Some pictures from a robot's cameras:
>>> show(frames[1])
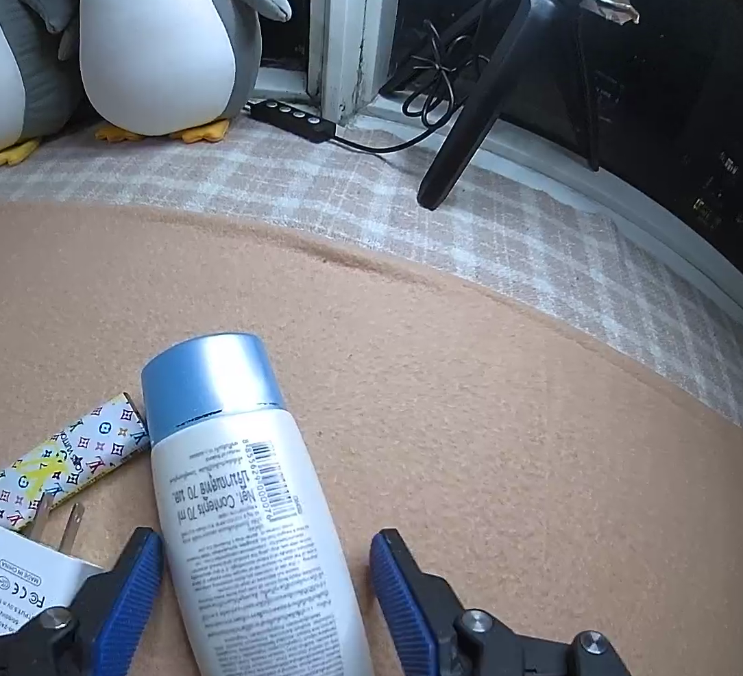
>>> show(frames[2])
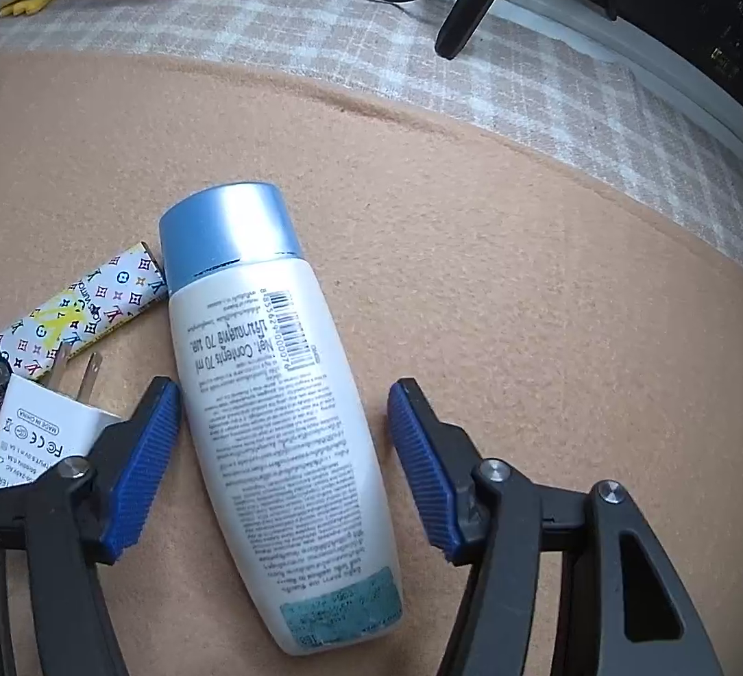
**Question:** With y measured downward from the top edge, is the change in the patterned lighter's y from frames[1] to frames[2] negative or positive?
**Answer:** negative

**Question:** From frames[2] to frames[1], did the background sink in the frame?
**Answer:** yes

